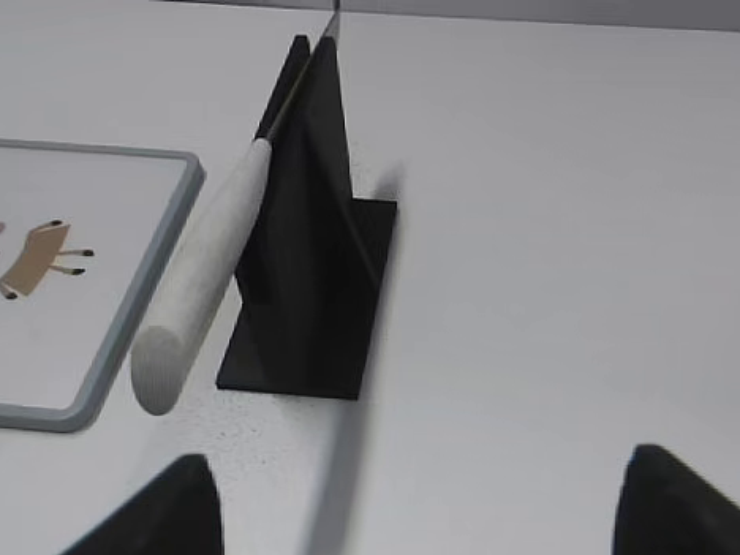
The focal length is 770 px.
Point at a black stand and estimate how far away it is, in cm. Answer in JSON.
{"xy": [317, 253], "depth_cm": 41.0}
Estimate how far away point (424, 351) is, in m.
0.431
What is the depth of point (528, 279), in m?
0.463
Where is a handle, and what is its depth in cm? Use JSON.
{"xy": [182, 309], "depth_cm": 26.1}
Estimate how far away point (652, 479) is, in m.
0.105
